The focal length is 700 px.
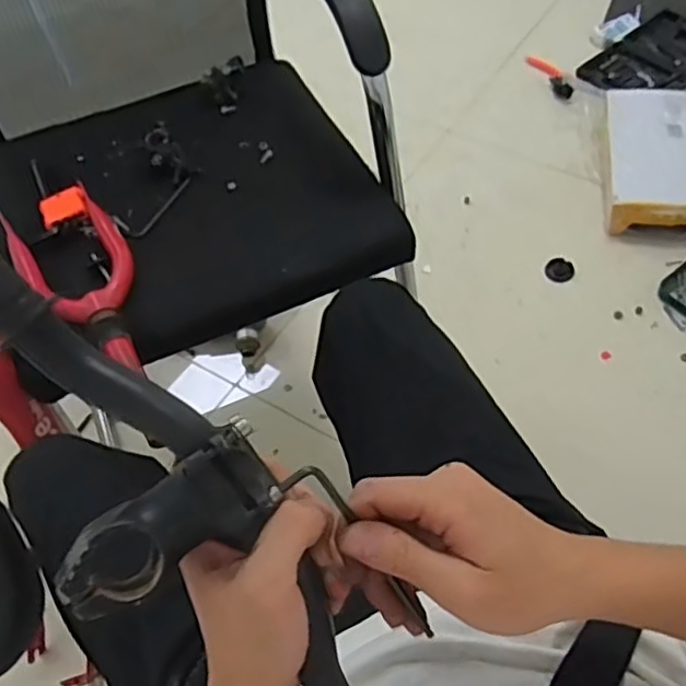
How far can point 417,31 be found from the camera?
190.3 cm

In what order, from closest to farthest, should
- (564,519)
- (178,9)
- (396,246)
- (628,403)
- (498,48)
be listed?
(564,519) < (396,246) < (628,403) < (498,48) < (178,9)

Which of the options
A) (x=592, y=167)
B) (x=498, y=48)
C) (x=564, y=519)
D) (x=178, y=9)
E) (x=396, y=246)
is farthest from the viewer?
(x=178, y=9)

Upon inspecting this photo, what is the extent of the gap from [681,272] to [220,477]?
1271 millimetres

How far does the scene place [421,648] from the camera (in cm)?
42.4

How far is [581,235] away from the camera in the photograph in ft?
4.605

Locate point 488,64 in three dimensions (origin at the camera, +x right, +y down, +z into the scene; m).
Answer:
(0.369, -0.692, 1.812)

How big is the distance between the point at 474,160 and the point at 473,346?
0.517 meters

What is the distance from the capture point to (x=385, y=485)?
32.0cm

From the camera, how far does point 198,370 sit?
1.291m

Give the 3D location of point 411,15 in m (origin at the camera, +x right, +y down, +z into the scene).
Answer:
(0.187, -0.858, 1.931)

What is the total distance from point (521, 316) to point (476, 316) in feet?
0.273

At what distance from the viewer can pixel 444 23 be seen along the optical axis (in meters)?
1.910

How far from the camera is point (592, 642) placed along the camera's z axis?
0.399m

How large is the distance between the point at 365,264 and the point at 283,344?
0.489 m

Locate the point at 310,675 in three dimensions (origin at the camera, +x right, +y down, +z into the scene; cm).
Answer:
(-1.6, 16.7, 33.8)

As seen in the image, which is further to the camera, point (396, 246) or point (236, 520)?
point (396, 246)

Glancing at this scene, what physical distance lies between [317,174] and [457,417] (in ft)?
1.392

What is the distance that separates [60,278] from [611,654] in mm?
687

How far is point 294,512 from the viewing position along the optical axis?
11.85 inches

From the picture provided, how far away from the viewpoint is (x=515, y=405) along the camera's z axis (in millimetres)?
1205

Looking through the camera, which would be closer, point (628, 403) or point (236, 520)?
point (236, 520)

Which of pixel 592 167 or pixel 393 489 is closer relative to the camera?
pixel 393 489
